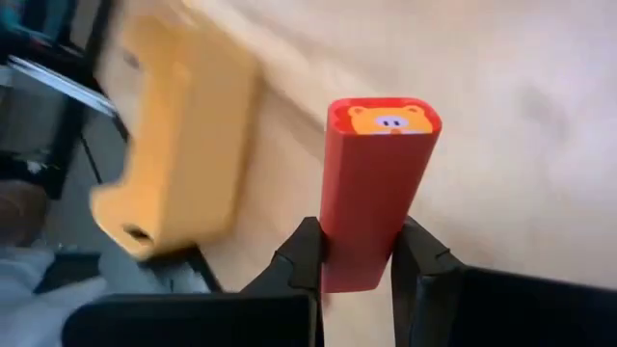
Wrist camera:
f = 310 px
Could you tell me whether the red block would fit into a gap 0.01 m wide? no
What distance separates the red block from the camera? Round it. 0.07 m
